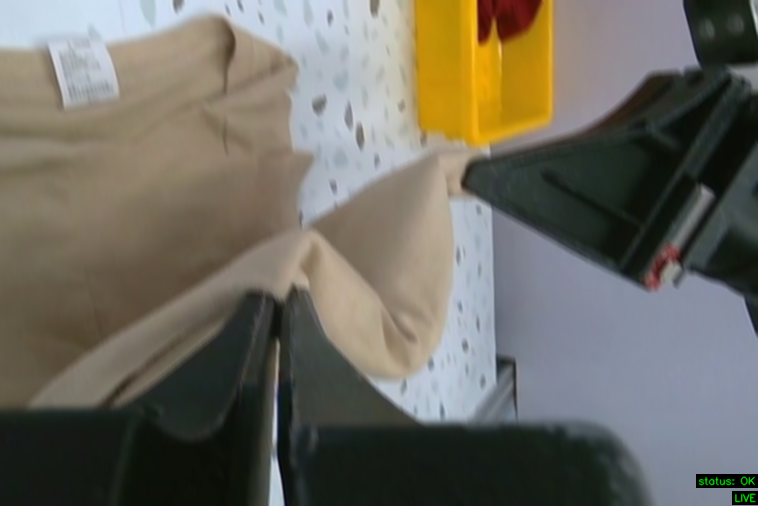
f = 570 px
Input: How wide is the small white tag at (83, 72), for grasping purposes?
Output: around 2.9 cm
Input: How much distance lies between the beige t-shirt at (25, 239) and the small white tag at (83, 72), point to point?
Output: around 8.4 cm
